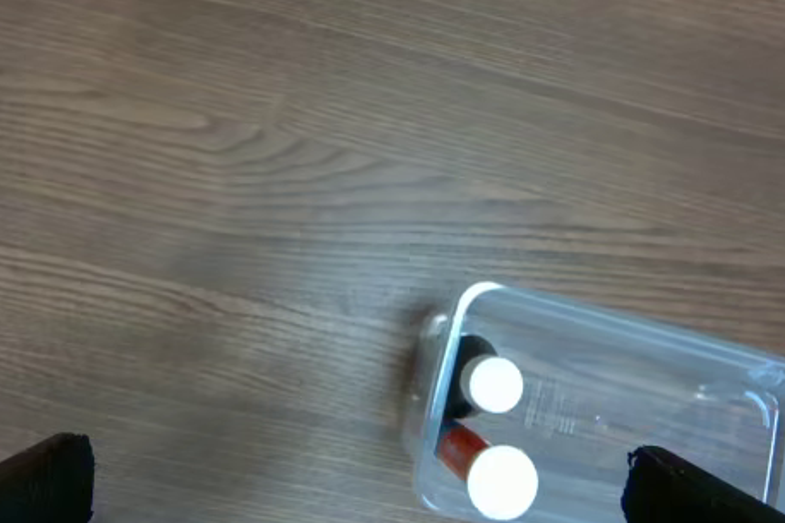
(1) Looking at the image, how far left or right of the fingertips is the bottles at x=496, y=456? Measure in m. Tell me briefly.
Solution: Roughly 0.067 metres to the right.
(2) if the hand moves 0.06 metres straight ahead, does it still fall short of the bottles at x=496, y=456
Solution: Yep.
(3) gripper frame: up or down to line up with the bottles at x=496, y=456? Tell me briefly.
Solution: Move the gripper down.
